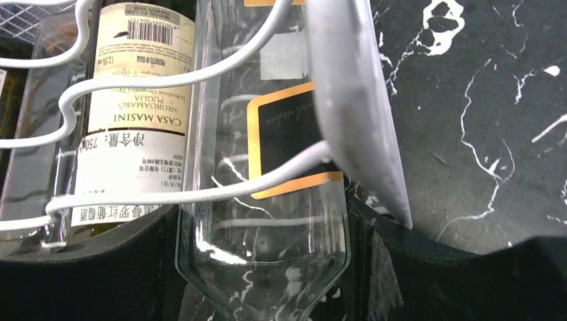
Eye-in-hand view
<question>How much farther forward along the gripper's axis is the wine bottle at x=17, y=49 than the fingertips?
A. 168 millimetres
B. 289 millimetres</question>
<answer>A. 168 millimetres</answer>
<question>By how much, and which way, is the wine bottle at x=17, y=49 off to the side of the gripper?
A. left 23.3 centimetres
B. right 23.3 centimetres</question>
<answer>A. left 23.3 centimetres</answer>
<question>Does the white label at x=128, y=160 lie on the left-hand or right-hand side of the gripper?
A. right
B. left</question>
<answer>B. left</answer>
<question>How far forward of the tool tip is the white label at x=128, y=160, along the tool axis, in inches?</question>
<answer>0.4 inches</answer>
